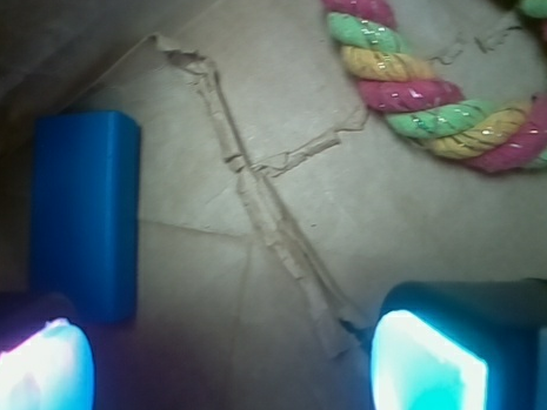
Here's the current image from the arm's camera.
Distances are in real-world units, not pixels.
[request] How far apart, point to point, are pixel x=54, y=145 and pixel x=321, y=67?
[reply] 88 mm
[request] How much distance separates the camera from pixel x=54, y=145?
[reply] 113 mm
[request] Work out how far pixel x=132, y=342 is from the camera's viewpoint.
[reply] 119 mm
